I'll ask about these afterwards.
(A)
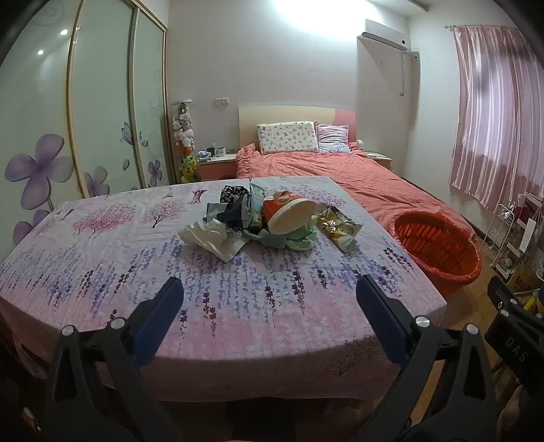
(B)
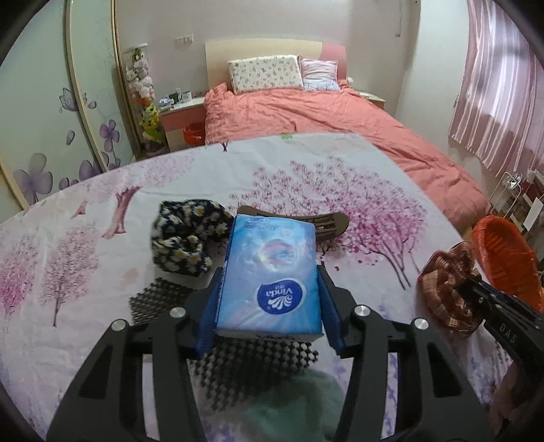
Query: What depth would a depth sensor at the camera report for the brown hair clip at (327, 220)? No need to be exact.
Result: 195 mm
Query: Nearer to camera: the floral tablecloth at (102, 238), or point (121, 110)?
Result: the floral tablecloth at (102, 238)
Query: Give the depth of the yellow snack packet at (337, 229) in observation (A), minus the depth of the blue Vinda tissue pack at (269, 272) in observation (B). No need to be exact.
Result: 282 mm
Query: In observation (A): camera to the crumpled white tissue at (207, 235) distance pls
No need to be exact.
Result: 342 mm
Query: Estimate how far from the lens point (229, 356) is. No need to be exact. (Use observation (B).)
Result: 112 mm
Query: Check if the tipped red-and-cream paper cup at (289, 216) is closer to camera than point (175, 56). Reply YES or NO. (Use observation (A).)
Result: YES
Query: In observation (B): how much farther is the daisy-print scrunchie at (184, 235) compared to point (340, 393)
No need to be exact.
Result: 50 mm
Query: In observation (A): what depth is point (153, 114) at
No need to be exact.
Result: 1675 mm
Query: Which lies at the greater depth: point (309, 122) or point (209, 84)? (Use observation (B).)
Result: point (209, 84)
